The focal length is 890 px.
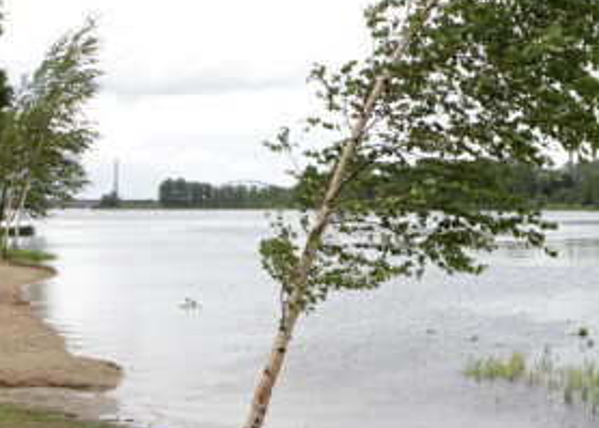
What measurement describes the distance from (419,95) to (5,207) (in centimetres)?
5656

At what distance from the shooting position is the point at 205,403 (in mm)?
19829

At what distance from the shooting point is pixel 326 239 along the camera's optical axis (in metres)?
11.0

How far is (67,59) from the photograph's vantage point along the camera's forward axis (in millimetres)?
56565

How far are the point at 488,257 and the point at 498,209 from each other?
63.6m

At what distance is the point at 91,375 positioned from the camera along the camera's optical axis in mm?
22192

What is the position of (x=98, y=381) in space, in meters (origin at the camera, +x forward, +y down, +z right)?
(21.48, 3.79, -4.48)

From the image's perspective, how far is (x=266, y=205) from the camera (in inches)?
531

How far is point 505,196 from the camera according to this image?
31.3 ft

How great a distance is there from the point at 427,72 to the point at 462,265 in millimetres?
2215

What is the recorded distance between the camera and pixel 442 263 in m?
9.94

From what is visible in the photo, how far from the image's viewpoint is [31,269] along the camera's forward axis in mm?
53003

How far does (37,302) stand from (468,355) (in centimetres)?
2021

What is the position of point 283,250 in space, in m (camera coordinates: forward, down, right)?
(10.51, 0.41, -0.15)

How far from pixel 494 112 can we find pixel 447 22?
111 centimetres

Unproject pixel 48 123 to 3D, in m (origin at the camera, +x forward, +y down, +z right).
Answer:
(56.75, -5.65, -15.03)

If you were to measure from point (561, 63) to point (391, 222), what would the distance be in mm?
2642

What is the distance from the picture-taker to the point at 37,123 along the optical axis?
56423 mm
